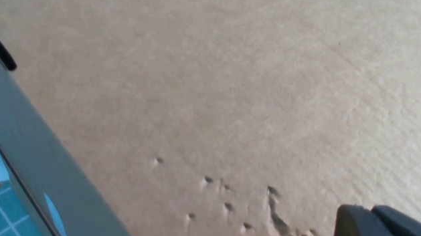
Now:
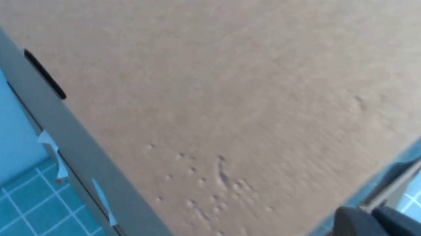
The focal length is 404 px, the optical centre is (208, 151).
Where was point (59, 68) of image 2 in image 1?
[8, 23]
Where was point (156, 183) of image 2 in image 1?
[168, 228]
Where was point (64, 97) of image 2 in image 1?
[13, 67]
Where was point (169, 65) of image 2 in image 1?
[183, 37]
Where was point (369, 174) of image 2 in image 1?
out of view
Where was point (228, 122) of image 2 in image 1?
[278, 132]
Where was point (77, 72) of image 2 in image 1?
[37, 32]
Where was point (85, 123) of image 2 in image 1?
[46, 114]
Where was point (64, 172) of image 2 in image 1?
[4, 174]
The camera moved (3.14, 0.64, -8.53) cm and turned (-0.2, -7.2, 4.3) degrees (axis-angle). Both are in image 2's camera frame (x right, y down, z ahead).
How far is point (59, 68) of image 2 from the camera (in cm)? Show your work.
In image 1: (8, 23)
Lens distortion: small
Without the rotation = (8, 23) rotated by (0.2, 7.2, -4.3) degrees = (59, 41)
Parallax in y = 41 - 68 = -27 px
Pixels from centre = 41 - 151 = -110 px
Depth = (focal length * move down - pixels from centre * move ahead) / parallax = (404 * 0.64 - (-110) * (-8.53)) / (-27) = (258.56 - 938.3) / (-27) = -679.74 / (-27) = 25.2 cm
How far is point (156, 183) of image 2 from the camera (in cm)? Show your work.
In image 1: (168, 228)
Lens distortion: small
Without the rotation = (168, 228) rotated by (0.2, 7.2, -4.3) degrees = (225, 227)
Parallax in x = 225 - 156 = 69 px
Pixels from centre = 225 - 208 = 17 px
Depth = (focal length * move right - pixels from centre * move ahead) / parallax = (404 * 3.14 - 17 * (-8.53)) / 69 = (1268.56 - (-145.01)) / 69 = 1413.57 / 69 = 20.5 cm
